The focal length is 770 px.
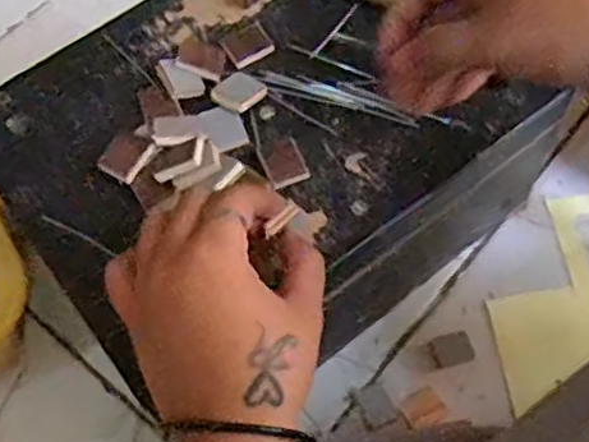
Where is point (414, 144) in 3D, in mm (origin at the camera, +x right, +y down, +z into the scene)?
(63, -40, 404)

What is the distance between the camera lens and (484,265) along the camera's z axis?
0.511 meters

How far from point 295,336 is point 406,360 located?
0.659ft

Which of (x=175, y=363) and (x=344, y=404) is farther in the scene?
(x=344, y=404)

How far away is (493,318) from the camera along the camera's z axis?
1.622 feet

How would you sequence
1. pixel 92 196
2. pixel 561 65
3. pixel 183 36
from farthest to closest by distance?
pixel 183 36, pixel 92 196, pixel 561 65

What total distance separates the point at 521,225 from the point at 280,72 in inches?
8.15

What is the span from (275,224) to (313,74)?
0.359ft

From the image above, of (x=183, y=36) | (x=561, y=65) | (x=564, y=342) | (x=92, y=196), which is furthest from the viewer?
(x=564, y=342)

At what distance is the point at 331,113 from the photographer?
411 mm

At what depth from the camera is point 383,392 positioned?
47.8cm

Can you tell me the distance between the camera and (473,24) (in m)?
0.306

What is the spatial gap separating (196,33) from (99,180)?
4.16 inches

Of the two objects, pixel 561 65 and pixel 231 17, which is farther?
pixel 231 17

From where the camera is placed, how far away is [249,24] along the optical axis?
1.438ft

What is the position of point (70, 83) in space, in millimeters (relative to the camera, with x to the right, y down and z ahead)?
(-126, -77, 433)

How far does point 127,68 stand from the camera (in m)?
0.434

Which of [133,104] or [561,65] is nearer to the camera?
[561,65]

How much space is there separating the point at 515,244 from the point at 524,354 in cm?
7.6

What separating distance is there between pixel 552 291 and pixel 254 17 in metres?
0.259

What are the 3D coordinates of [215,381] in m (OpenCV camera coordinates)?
(-0.030, 0.061, 0.293)

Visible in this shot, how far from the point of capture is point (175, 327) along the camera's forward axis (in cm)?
30.7

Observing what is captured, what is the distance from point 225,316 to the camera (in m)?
0.296
